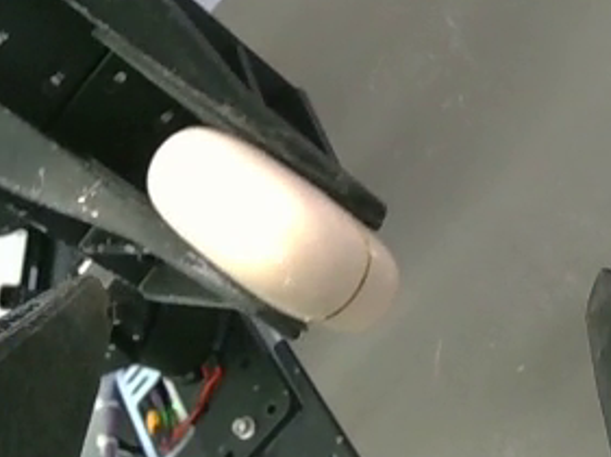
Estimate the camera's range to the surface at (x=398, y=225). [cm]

About 51.8cm

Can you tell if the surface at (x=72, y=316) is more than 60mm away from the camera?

Yes

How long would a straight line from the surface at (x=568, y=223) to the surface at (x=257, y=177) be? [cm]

About 31.7cm

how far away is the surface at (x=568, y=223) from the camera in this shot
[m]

About 0.442m

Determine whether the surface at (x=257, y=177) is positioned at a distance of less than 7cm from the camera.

No

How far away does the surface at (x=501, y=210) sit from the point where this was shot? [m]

About 0.473m

